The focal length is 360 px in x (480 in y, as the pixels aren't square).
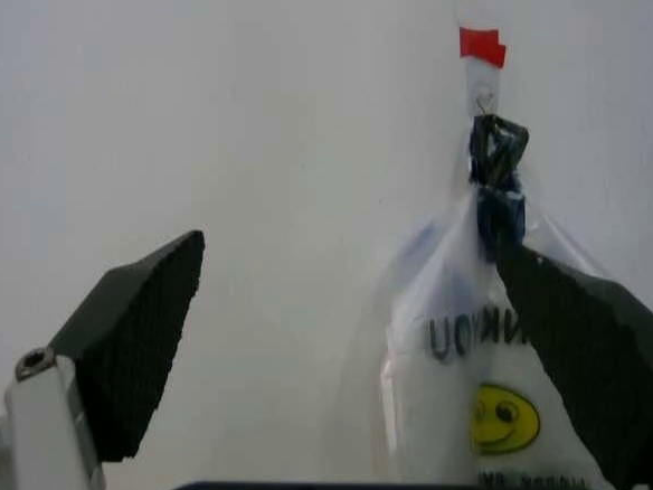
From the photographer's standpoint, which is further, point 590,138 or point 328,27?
point 590,138

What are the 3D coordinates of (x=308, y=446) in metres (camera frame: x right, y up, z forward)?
(-0.021, -0.169, 0.405)

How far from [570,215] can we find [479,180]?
5.94 inches

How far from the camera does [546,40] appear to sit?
1.482ft

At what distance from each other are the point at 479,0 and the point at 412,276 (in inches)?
10.26

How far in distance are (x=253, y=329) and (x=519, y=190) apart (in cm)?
32.1

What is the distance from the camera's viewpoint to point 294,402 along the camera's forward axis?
40.0cm

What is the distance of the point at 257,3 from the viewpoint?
0.376 m

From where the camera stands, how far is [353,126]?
1.326ft

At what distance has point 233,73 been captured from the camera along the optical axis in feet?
1.226

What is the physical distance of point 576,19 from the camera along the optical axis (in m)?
0.459

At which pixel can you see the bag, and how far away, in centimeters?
(462, 388), 38.1 centimeters

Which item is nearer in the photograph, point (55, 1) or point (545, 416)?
point (55, 1)

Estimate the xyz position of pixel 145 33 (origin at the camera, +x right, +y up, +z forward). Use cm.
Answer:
(-18.0, 15.9, 35.3)

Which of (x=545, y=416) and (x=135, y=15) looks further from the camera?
(x=545, y=416)

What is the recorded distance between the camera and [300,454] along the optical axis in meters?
0.403

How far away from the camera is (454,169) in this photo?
0.432 meters

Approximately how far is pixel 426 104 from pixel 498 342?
224 mm
